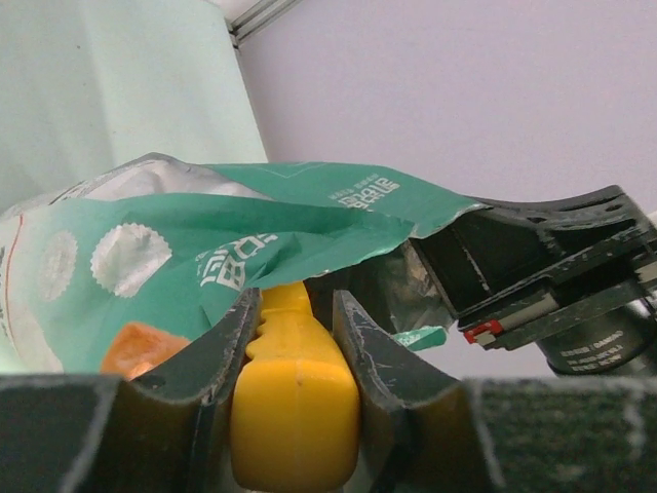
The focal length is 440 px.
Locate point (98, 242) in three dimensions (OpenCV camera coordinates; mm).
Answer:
(-124, -2, 231)

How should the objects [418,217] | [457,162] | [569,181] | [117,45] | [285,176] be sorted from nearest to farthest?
[418,217] → [285,176] → [117,45] → [569,181] → [457,162]

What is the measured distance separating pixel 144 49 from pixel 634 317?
62.6cm

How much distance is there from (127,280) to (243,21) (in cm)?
76.2

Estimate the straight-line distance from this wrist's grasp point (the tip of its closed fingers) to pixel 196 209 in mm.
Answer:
95

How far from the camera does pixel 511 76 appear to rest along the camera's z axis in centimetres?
65.4

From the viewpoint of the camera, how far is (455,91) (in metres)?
0.69

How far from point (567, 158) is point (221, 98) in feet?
1.74

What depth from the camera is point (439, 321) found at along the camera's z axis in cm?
25.2

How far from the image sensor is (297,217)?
21.0 cm

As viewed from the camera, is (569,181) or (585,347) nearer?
(585,347)

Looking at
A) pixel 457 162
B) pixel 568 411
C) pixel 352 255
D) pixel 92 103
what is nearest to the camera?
pixel 568 411

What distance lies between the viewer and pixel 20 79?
1.413 ft

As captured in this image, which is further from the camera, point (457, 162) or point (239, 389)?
point (457, 162)

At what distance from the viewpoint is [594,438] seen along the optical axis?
0.119 feet

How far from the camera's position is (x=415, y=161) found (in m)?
0.73

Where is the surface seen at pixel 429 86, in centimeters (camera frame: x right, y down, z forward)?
(16.0, -25.4, 71.0)

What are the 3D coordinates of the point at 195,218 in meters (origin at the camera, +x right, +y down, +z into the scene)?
(-0.066, -0.014, 0.216)

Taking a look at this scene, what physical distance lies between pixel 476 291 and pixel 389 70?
58.2 centimetres

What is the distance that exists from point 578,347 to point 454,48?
0.58 metres

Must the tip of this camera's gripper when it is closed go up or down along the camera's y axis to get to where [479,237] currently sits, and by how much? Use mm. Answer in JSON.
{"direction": "up", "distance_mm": 24}

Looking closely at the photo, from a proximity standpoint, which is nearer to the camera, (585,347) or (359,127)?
(585,347)

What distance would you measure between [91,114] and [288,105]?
16.06 inches

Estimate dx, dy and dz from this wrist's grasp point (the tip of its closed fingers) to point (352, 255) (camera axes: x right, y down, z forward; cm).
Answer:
(1.9, -1.6, 2.9)

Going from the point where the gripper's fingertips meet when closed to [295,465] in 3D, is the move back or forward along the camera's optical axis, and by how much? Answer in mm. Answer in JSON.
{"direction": "back", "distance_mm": 72}

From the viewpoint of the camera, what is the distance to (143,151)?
1.778ft

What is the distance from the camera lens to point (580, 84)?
2.024ft
